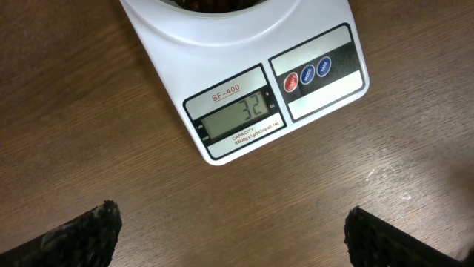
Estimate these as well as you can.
In this image, the depth of the scale seen at (261, 67) is roughly 7.2 inches.
The maximum extent of the grey display seen at (247, 110) is roughly 2.0 inches.
From the image, the width of the grey display seen at (247, 110) is estimated at 0.7 inches.
